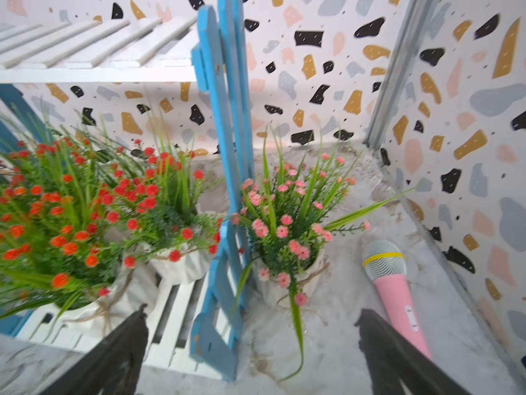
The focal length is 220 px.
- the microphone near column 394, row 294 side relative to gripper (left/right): right
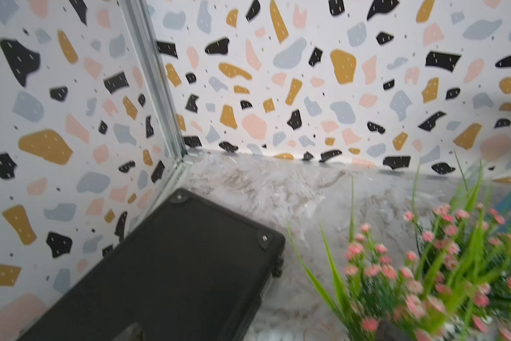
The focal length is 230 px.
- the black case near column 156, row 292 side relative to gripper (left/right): left
